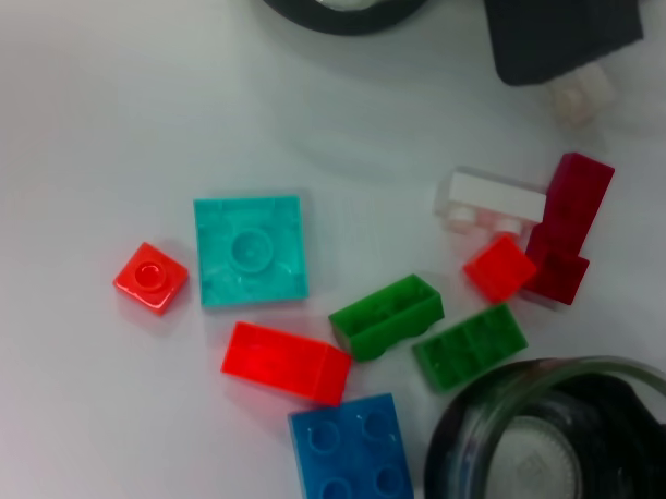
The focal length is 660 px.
whats closer to the camera the spot at [327, 401] or the dark red block at [568, 222]
the spot at [327, 401]
Which one is more in the foreground, the blue block at [351, 453] or the spot at [524, 387]?
the spot at [524, 387]
Judging from the image, how far is the blue block at [351, 453] from the dark red block at [568, 222]?
about 0.101 metres
How much distance lies between the spot at [235, 435] and the teal block at [251, 248], point to point?
about 0.054 metres
Looking at this photo, what's the depth of the teal block at [251, 248]?
about 0.196 metres
I'm trying to tell which is farther from the camera, the spot at [177, 101] or the spot at [11, 472].
the spot at [177, 101]
Please report the distance between the lens and the spot at [254, 138].
about 0.210 metres
